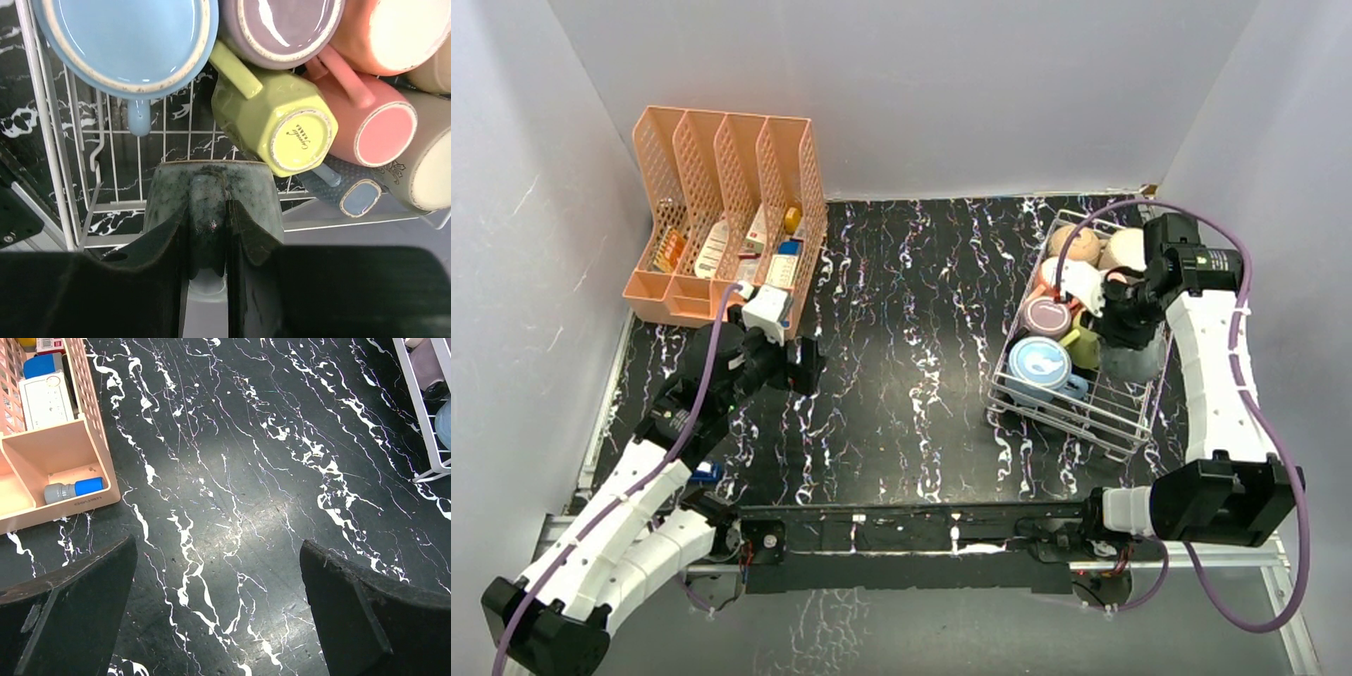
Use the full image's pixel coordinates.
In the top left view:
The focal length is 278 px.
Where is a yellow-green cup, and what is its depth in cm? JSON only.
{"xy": [281, 120], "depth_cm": 18.4}
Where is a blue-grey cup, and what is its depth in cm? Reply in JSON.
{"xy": [359, 198], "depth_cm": 27.3}
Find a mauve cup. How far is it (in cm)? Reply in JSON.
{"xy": [281, 25], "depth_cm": 17.7}
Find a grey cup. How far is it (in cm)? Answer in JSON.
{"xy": [212, 187], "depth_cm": 12.6}
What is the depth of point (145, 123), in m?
0.206
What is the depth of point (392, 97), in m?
0.212
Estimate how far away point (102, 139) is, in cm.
30.8
